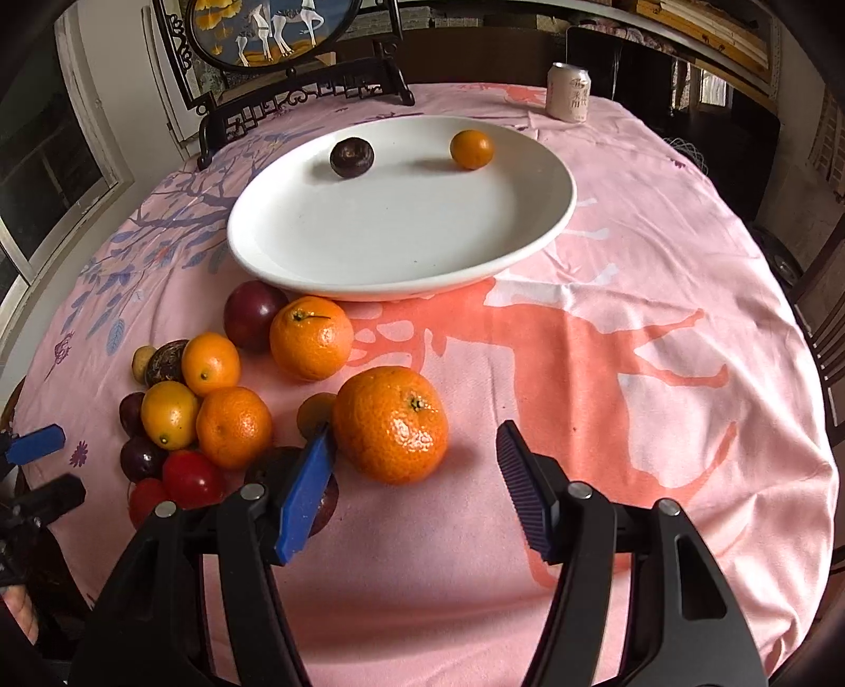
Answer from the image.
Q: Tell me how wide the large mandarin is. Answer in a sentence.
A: A grasp on the large mandarin requires a jaw opening of about 1.5 inches.
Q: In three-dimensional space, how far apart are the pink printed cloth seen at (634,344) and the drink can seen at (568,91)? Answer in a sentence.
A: The pink printed cloth and the drink can are 15.7 inches apart.
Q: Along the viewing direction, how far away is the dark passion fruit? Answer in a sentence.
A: Along the camera's viewing axis, the dark passion fruit is 9.7 inches out.
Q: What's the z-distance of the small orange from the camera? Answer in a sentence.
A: From the lens, the small orange is about 8.9 inches away.
